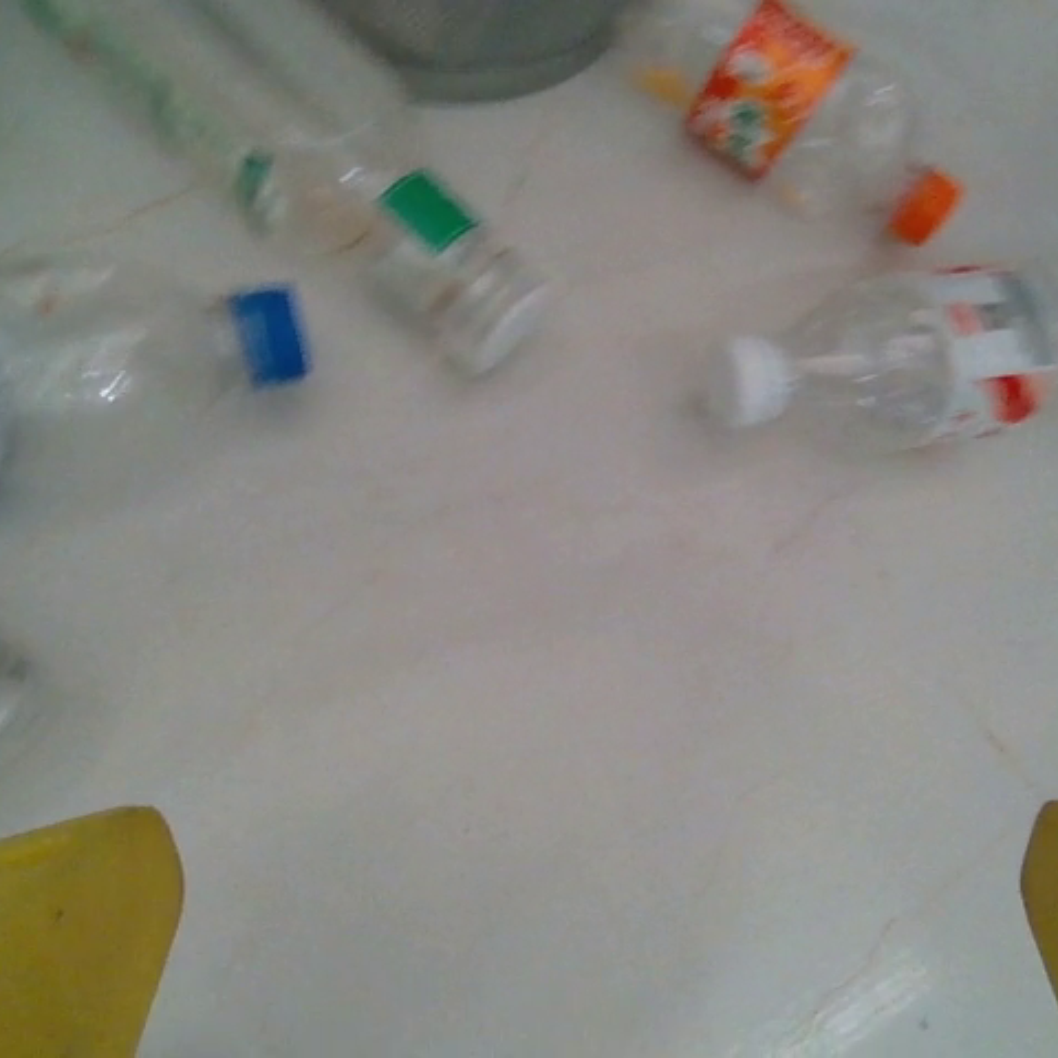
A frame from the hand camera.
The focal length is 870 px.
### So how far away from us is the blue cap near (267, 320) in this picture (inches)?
around 10.3in

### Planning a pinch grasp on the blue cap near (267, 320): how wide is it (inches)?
around 0.7in

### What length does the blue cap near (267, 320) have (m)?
around 0.028m

